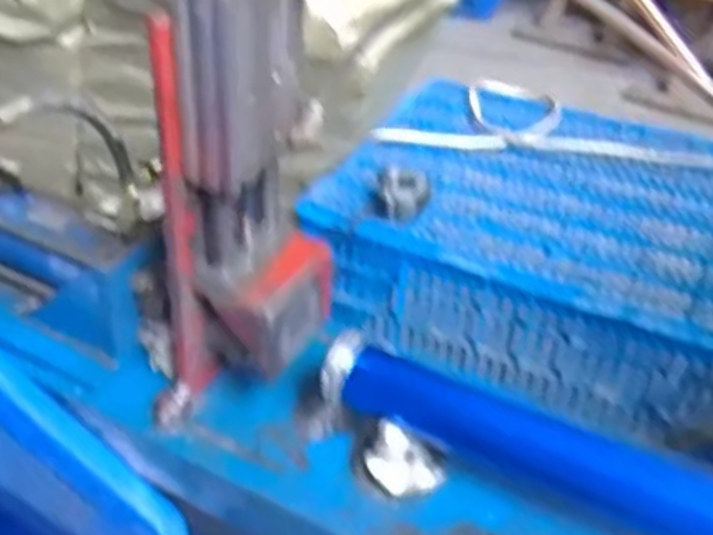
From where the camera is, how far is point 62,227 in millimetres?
732

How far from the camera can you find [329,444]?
26.93 inches

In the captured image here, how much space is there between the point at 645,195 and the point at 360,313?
40.1 centimetres

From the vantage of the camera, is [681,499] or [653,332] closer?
[681,499]

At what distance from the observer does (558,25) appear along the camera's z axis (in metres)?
2.542

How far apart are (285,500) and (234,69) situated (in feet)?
1.050

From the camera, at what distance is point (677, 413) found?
107.9 cm

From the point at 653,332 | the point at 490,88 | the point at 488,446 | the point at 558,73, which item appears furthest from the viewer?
the point at 558,73

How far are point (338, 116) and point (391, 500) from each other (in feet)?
1.932

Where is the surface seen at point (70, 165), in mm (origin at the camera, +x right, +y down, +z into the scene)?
(-430, -153, 1292)

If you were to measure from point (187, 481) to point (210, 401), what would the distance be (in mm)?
67

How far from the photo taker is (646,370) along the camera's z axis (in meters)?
1.066

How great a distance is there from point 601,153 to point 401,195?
1.067 ft

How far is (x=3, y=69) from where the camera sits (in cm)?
121.8

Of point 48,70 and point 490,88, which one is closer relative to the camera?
point 48,70

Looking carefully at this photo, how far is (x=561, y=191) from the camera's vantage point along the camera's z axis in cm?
121.1

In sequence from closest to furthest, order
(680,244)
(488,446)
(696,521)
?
(696,521) → (488,446) → (680,244)

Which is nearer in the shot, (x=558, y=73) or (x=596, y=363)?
(x=596, y=363)

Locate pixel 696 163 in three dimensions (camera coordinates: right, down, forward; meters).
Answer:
(0.451, -0.140, 1.246)

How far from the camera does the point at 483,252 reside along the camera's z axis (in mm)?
1103

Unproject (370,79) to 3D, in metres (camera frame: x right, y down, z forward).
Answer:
(0.015, -0.229, 1.083)

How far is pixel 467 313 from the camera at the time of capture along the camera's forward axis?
1.138 m

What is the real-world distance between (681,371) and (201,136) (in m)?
0.709
